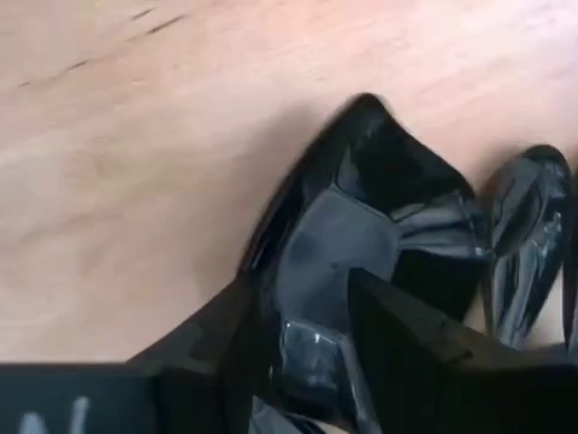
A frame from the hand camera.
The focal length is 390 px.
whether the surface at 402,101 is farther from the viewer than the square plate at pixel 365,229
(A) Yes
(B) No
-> (A)
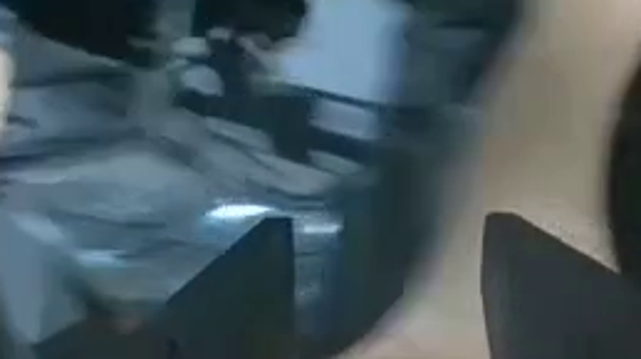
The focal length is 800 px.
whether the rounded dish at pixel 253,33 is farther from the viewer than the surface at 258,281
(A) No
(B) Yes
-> (B)
